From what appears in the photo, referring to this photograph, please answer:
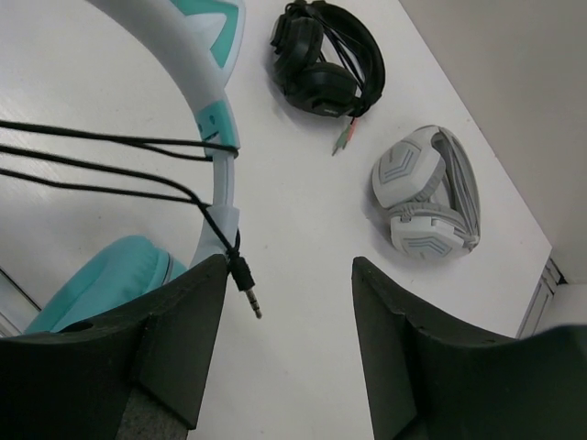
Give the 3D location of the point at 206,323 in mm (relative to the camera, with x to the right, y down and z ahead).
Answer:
(-31, 35, 119)

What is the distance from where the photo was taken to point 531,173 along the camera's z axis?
26.66 inches

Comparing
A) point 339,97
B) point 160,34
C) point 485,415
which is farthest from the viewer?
point 339,97

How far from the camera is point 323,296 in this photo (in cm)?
44.0

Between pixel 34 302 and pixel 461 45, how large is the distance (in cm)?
70.1

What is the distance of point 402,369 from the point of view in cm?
7.5

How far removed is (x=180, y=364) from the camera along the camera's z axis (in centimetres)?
9.4

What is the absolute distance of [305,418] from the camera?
0.399 m

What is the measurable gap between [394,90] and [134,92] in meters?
0.394

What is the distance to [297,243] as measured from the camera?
0.437 metres

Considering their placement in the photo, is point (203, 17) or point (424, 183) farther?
point (424, 183)

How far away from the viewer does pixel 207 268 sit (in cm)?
12.4

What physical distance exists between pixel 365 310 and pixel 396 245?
369 millimetres

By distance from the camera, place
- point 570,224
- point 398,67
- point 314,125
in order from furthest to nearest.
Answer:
point 570,224, point 398,67, point 314,125

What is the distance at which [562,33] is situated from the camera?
0.520 meters

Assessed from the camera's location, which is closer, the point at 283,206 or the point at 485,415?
the point at 485,415

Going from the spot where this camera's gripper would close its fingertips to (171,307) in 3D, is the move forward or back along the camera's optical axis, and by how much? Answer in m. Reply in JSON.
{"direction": "back", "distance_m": 0.060}

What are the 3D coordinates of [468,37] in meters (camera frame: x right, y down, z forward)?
(0.282, -0.305, 0.603)

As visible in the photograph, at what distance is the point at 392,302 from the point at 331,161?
40.7 cm

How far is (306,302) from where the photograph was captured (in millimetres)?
427

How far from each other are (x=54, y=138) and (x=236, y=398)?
1.005 feet

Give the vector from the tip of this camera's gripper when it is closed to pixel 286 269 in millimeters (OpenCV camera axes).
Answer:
(-12, 41, 274)

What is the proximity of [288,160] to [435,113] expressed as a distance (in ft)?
1.061

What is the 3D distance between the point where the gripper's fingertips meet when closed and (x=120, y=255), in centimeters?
7.0

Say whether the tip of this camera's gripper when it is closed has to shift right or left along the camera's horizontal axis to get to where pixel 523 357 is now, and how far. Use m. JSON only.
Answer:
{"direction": "right", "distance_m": 0.030}

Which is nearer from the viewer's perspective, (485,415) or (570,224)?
(485,415)

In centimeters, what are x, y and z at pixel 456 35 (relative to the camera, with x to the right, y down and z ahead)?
(26.6, -31.3, 61.3)
